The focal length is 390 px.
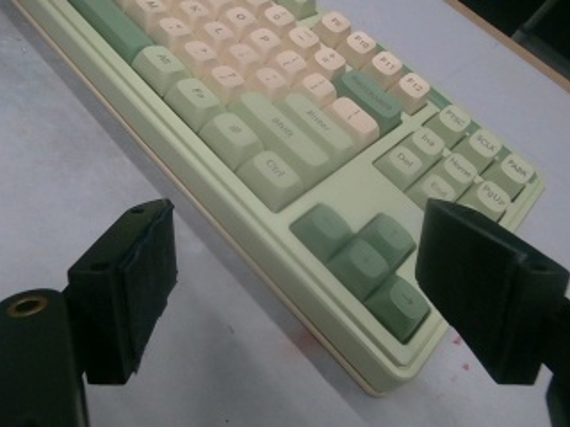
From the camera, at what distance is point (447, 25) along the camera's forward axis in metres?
0.372

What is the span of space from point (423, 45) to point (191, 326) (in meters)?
0.304

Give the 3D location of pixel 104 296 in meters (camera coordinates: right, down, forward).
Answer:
(-0.031, 0.014, 0.066)

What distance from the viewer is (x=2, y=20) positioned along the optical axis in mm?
183

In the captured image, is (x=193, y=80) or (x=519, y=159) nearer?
(x=193, y=80)

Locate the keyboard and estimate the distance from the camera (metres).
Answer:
(291,134), 0.162 metres

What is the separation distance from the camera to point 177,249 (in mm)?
148

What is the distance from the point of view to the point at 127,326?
70mm

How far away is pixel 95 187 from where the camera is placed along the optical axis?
15.0cm

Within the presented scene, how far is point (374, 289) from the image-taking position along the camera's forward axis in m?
0.141

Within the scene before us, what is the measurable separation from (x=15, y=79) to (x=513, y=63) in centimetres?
40.4

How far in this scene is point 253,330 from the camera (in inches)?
5.56

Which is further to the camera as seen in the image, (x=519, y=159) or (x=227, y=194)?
(x=519, y=159)

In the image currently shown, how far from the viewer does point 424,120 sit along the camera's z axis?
206 millimetres

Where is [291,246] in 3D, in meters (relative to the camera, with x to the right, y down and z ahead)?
(0.002, 0.012, 0.141)

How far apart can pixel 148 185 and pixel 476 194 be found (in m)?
0.143

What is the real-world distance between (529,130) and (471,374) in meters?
0.224

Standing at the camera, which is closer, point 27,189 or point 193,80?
point 27,189
